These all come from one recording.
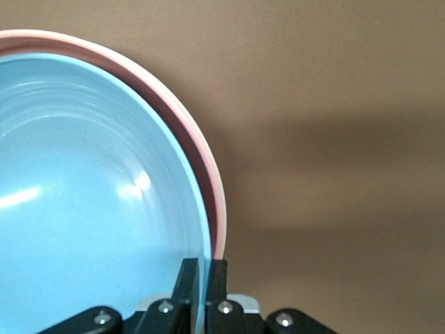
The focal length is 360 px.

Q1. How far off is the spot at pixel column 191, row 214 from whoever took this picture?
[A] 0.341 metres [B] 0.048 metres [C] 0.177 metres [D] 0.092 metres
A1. C

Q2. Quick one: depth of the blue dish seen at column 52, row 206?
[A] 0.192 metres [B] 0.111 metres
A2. A

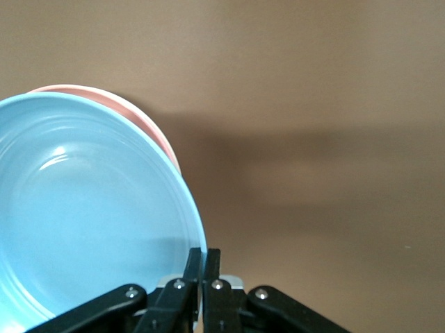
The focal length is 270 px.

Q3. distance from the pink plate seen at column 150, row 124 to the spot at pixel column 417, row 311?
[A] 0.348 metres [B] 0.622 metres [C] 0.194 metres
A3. A

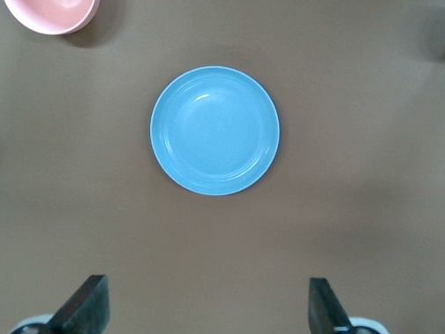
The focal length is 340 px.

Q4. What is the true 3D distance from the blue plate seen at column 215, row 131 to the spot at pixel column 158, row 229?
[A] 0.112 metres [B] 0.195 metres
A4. B

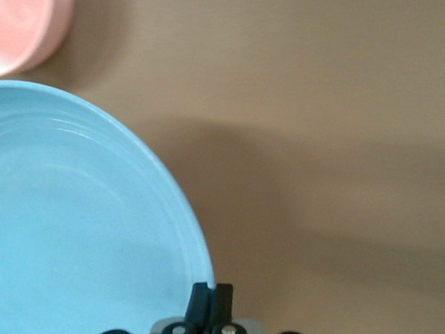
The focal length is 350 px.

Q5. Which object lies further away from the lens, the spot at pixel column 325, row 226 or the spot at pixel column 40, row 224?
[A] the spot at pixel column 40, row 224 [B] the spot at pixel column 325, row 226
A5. B

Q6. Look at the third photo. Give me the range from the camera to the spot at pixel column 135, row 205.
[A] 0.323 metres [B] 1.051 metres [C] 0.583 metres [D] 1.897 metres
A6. C

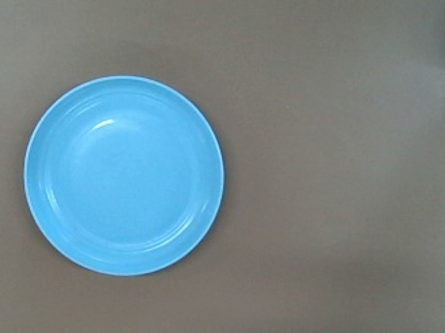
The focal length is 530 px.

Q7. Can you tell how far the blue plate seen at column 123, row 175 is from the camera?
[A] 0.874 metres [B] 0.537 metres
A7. B

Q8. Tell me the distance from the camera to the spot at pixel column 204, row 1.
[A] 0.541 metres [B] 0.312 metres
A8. A

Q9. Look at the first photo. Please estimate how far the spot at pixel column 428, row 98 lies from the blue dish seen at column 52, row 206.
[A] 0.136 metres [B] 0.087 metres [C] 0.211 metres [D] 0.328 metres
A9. C

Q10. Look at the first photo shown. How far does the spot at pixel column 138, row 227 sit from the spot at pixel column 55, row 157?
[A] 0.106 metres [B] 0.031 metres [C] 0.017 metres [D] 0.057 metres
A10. D

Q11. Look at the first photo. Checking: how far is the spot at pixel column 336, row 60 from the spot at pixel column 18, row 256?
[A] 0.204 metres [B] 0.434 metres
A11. A

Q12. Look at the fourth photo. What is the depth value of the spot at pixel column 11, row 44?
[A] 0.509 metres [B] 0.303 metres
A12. B

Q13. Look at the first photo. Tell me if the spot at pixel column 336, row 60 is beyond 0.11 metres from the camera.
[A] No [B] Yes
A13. B

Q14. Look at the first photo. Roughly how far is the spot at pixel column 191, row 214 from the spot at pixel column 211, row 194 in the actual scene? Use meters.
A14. 0.015 metres

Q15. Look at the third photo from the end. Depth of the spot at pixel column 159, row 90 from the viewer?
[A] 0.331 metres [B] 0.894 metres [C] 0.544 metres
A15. C

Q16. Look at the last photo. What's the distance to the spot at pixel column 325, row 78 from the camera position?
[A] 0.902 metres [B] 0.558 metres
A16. B

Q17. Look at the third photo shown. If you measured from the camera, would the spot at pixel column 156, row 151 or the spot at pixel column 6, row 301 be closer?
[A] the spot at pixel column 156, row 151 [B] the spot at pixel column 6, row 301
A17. A

